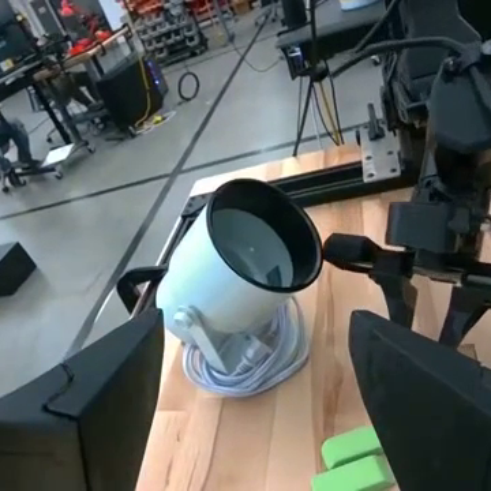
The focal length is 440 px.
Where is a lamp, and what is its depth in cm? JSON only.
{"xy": [247, 254], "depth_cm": 45.6}
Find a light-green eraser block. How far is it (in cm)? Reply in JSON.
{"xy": [371, 471], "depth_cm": 32.8}
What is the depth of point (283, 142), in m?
3.066
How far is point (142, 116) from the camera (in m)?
4.405
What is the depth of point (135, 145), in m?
4.147
